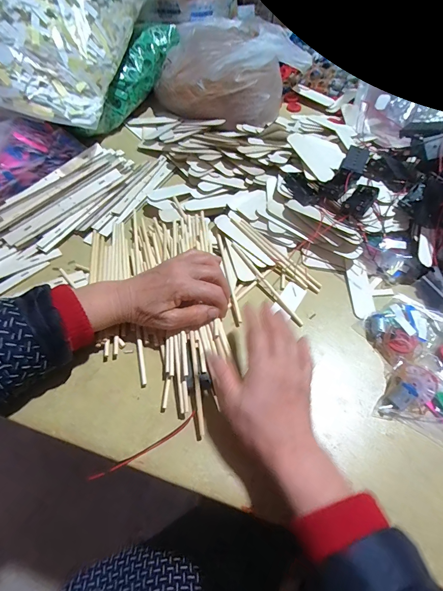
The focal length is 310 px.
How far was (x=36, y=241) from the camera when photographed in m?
0.443

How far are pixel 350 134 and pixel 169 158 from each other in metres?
0.316

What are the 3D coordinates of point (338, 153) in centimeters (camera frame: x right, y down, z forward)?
(18.7, -22.8, 49.3)

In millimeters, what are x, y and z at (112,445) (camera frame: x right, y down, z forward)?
(-111, 152, 312)

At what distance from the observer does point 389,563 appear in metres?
0.201

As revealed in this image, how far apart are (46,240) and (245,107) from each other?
0.432m

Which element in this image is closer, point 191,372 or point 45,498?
point 191,372

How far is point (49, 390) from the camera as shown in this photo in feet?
1.117

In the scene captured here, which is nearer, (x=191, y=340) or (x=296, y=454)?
(x=296, y=454)

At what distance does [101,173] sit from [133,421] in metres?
0.382

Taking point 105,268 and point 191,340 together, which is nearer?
point 191,340

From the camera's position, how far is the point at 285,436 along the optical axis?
0.265 m

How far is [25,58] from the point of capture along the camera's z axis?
43.6 cm

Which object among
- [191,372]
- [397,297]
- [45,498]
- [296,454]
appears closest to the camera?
[296,454]

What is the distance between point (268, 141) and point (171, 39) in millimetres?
307

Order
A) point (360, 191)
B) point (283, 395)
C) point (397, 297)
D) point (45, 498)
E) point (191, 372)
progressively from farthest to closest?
point (45, 498) > point (360, 191) > point (397, 297) > point (191, 372) > point (283, 395)

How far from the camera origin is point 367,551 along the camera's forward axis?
8.06 inches

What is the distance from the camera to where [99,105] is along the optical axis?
0.488 meters

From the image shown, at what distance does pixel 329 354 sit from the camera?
1.201ft

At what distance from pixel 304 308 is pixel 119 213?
1.028 feet

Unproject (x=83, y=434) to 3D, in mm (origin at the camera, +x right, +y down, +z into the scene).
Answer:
(-142, 143, 317)

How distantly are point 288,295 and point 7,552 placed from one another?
1005 mm

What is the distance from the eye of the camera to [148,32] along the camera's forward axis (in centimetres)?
59.3
